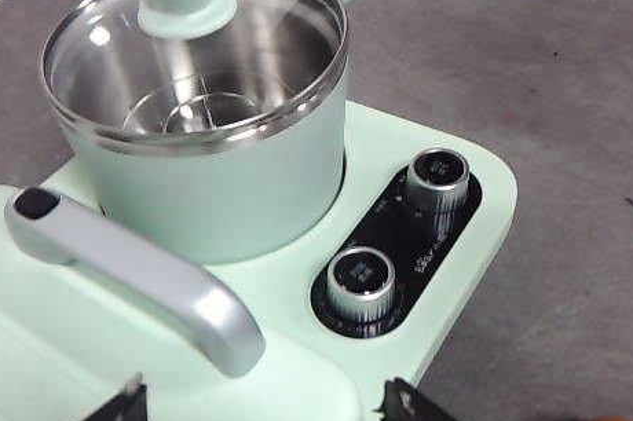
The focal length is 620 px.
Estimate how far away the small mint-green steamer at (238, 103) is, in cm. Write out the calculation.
True size ≈ 14.6 cm
Edges: (49, 100), (344, 105)
Size in the image = √((344 - 49)² + (105 - 100)²) = 295 px
Depth = focal length · true size / size in the image = 620 · 14.6 / 295 = 30.7 cm
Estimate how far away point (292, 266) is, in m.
0.338
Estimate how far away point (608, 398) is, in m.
0.333
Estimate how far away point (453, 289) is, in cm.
32.2
